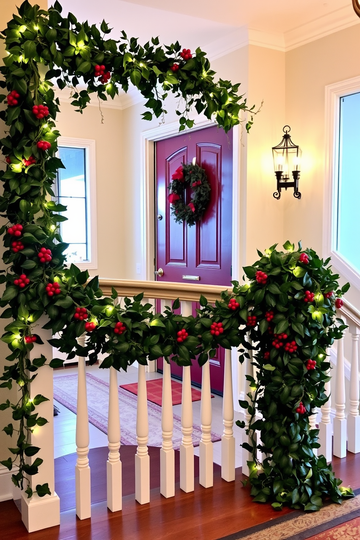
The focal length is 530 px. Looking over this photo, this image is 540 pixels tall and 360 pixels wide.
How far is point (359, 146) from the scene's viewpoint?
3.68 meters

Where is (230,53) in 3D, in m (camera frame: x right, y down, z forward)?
(0.39, -1.69, 4.15)

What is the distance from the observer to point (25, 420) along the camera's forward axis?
6.63 ft

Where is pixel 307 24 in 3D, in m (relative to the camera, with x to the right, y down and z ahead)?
(0.92, -1.77, 3.82)

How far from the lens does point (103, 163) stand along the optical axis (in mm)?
5605

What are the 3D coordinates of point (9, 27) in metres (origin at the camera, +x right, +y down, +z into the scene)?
(-0.59, -0.84, 1.83)

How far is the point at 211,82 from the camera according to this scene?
2.19m

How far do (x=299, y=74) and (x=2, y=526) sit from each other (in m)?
3.55

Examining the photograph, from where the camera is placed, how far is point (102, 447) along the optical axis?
10.5 ft

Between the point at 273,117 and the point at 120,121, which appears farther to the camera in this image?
the point at 120,121

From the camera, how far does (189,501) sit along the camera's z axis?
2.18 metres

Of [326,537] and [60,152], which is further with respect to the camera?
[60,152]

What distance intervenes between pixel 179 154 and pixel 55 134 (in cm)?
307

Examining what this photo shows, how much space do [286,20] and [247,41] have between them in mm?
313

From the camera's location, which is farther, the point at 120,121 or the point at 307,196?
the point at 120,121

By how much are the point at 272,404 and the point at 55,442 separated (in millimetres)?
1756

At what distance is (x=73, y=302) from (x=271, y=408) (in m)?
0.92

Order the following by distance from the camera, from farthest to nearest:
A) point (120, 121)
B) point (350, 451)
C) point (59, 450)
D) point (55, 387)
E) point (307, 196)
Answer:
point (120, 121) > point (55, 387) > point (307, 196) > point (59, 450) > point (350, 451)

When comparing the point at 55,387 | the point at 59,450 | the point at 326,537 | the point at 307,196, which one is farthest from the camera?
the point at 55,387

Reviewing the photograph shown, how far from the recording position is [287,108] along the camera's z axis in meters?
4.14

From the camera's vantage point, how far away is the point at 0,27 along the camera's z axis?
6.81ft

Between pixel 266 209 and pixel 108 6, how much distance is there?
1.83 m

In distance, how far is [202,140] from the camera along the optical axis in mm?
4566
